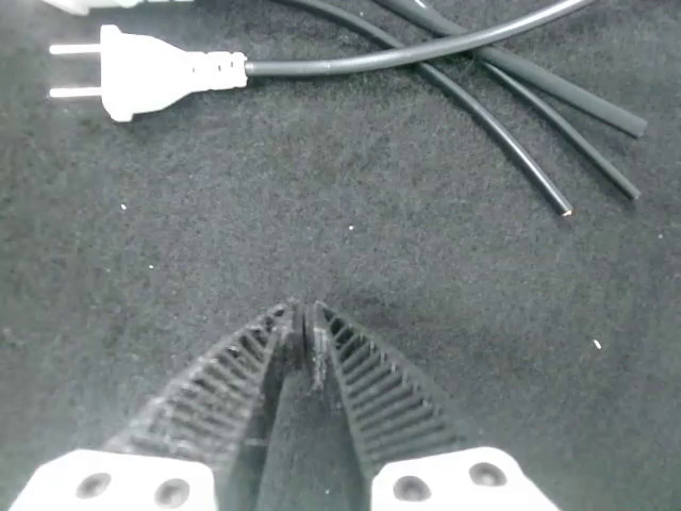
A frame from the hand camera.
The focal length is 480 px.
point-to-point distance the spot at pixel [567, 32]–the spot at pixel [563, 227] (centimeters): 5.8
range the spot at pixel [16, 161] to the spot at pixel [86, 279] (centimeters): 4.0
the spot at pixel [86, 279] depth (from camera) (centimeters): 13.4
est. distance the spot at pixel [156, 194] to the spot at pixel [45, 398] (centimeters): 6.3
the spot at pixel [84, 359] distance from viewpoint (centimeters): 13.2
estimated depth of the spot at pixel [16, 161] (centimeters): 13.7
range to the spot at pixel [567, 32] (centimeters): 14.2
